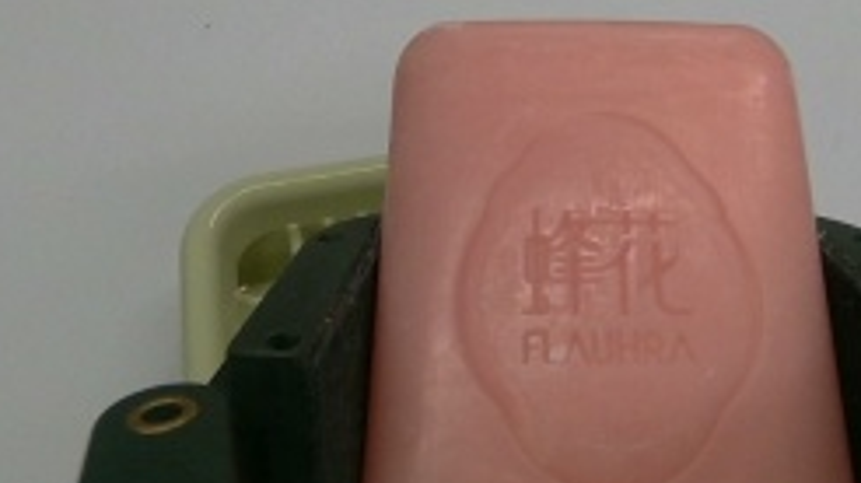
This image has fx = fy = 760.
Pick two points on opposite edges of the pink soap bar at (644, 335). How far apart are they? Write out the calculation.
Actual size ≈ 4.9 cm
Edge pixels: (379, 335), (827, 335)
Size in pixels = 827 − 379 = 448 px
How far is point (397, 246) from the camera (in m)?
0.085
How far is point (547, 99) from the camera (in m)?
0.089
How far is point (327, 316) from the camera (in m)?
0.075
